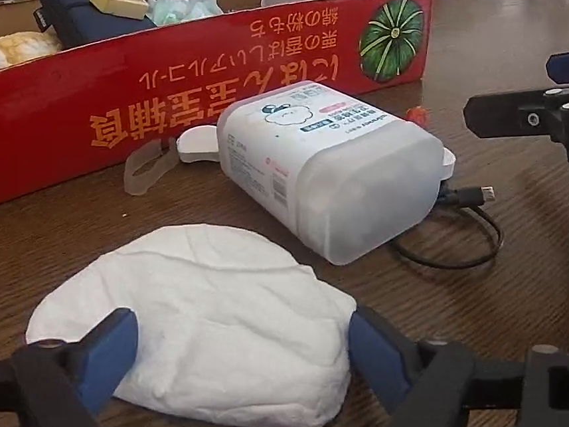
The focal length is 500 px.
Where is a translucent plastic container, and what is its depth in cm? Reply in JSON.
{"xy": [328, 169], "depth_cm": 17.5}
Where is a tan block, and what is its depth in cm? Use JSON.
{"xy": [117, 2], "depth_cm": 27.3}
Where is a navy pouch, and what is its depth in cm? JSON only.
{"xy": [80, 12], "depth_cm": 26.6}
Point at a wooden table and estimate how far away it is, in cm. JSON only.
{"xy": [548, 321], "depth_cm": 16.3}
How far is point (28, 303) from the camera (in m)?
0.185
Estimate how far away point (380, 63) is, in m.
0.313
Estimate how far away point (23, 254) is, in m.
0.210
